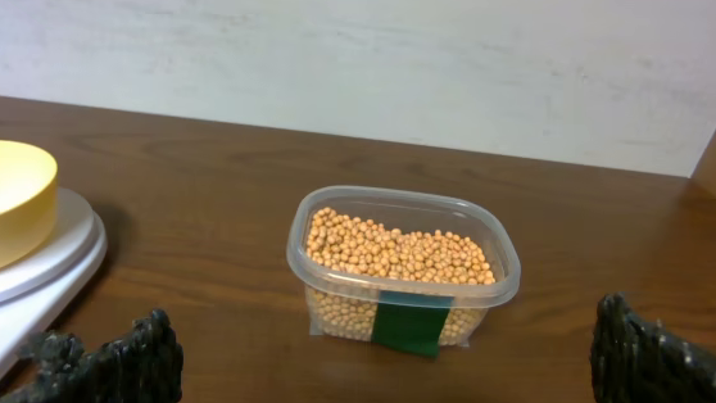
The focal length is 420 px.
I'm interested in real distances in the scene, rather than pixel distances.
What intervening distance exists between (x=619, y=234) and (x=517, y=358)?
0.902 ft

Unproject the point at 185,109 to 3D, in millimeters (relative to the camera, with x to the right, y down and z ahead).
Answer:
(-243, -130, 598)

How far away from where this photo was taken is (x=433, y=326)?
0.28 meters

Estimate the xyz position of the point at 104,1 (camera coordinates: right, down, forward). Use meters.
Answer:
(-0.314, -0.248, 0.527)

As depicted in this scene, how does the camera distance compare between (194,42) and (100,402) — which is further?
(194,42)

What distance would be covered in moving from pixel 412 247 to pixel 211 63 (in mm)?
414

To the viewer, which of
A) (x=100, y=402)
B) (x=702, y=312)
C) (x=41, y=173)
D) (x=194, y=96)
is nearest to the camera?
(x=100, y=402)

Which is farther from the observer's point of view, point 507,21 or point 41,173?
point 507,21

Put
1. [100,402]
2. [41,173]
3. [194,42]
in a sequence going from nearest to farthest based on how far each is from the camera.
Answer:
[100,402] < [41,173] < [194,42]

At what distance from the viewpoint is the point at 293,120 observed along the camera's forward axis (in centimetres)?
61.2

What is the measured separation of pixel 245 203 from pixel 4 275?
20.5 cm

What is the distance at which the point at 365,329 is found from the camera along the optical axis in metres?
0.29

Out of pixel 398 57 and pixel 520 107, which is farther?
pixel 520 107

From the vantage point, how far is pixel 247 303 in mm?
322

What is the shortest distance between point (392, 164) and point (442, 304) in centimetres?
32.8

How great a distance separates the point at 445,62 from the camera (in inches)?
22.77

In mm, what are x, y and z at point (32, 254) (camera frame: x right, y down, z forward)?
(-217, 36, 285)

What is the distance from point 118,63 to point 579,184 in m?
0.66

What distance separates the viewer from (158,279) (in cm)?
33.3

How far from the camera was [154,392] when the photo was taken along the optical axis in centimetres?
8.9

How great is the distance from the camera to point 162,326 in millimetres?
94

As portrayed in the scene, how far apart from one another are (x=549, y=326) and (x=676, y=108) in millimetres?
505

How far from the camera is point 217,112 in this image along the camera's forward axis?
1.973ft
